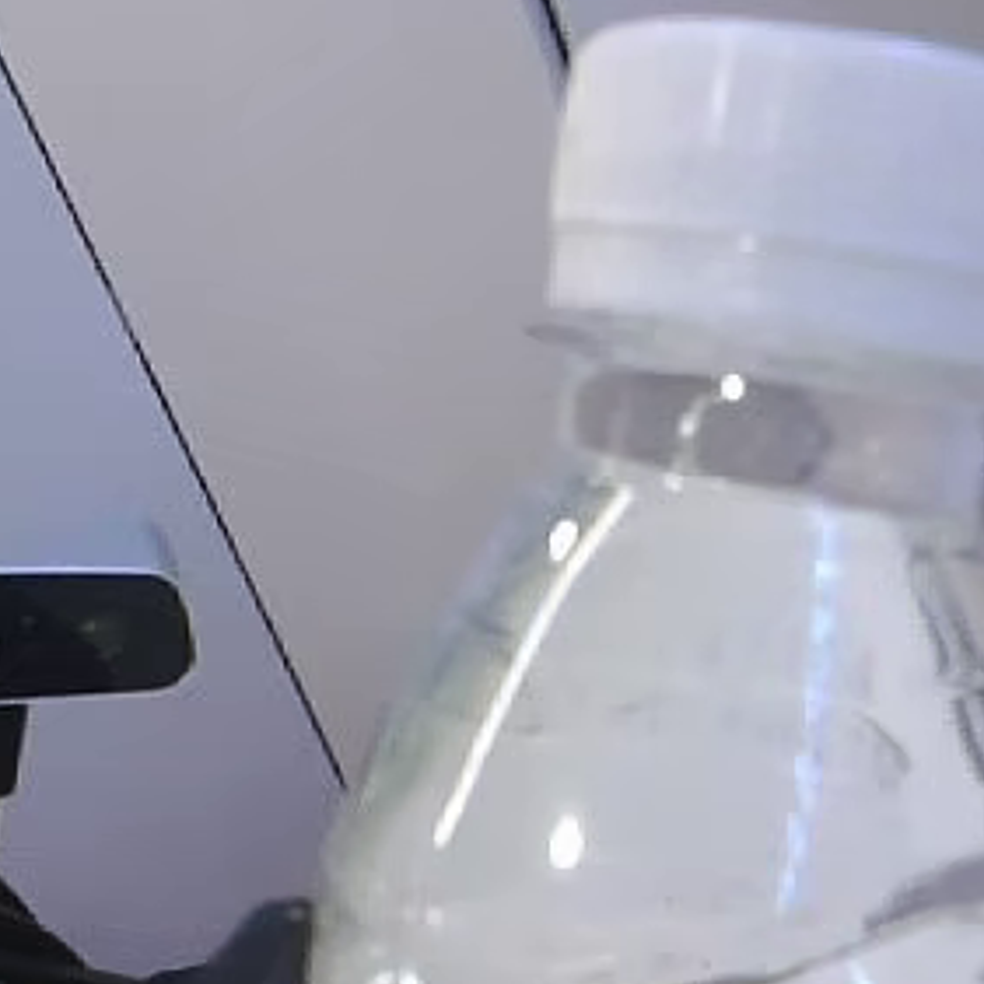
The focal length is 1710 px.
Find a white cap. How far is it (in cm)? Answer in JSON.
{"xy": [782, 187], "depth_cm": 9.4}
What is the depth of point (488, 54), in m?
1.187
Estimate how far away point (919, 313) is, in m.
0.096
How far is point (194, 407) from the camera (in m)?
1.323
